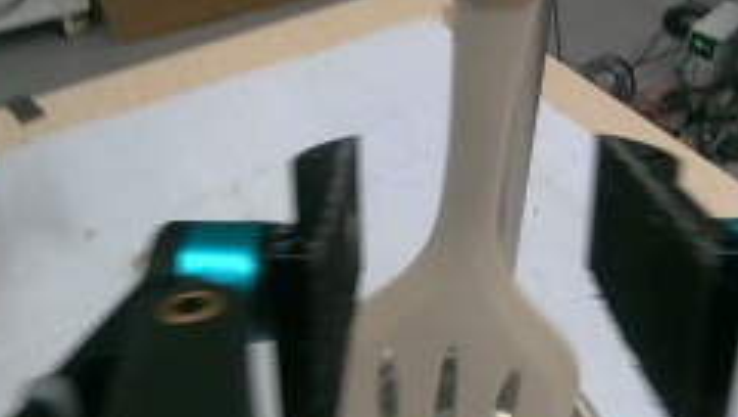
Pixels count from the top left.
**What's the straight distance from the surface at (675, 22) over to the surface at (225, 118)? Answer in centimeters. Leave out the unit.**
172.7

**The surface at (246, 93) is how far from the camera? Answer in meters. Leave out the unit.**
0.582

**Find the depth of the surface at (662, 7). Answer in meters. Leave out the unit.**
1.973

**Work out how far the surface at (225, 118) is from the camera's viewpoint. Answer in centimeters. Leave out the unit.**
55.9

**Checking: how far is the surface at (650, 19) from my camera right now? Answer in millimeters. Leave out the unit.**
1928

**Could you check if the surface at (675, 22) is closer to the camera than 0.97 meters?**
no

